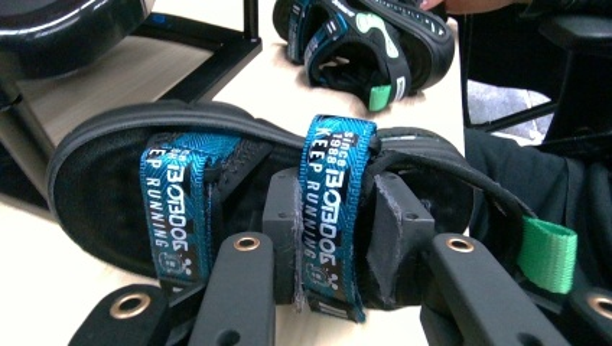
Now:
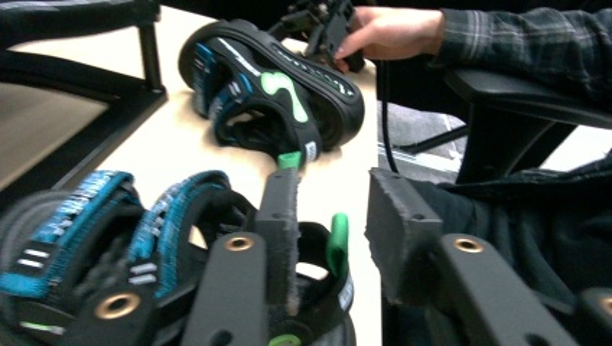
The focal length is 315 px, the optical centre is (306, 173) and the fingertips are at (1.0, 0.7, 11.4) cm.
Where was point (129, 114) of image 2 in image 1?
[233, 58]
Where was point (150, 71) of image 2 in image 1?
[250, 22]
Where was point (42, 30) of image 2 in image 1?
out of view
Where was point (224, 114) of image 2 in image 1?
[319, 52]
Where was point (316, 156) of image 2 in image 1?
[402, 96]
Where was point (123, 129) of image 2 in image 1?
[231, 69]
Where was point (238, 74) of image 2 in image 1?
[334, 14]
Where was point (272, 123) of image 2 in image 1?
[359, 67]
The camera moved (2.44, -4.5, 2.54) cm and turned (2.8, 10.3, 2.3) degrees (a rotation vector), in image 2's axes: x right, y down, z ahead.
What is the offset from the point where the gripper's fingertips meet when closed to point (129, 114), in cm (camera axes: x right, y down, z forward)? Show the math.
In image 1: (233, 58)
Lens distortion: small
Without the rotation = (233, 58) rotated by (-2.8, -10.3, -2.3) degrees = (167, 73)
Parallax in y = 73 − 114 = -41 px
Pixels from centre = 73 − 173 = -100 px
Depth = (focal length × move down − pixels from centre × move ahead) / parallax = (315 × (-4.5) − (-100) × 2.54) / (-41) = (-1417.5 − (-254)) / (-41) = -1163.5 / (-41) = 28.4 cm
Right of the camera ≈ -16.1 cm
Down from the camera ≈ -5.4 cm
From the fingertips = (right, down, depth) − fingertips = (-16.1, -5.4, 28.4) − (1.0, 0.7, 11.4) = (-17.1, -6.1, 17.0) cm
Would the fingertips close on that exact spot? no
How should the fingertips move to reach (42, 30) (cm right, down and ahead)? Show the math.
In image 1: out of view, so can't triangulate
Depth ≈ 17.5 cm
Right of the camera = (x − centre x) × depth / focal length = (42 − 306) × 17.5 / 315 = -14.7 cm
Down from the camera = (y − centre y) × depth / focal length = (30 − 173) × 17.5 / 315 = -7.9 cm
From the fingertips = (right, down, depth) − fingertips = (-14.7, -7.9, 17.5) − (1.0, 0.7, 11.4) = (-15.7, -8.6, 6.1) cm
Would the fingertips close on that exact spot? no
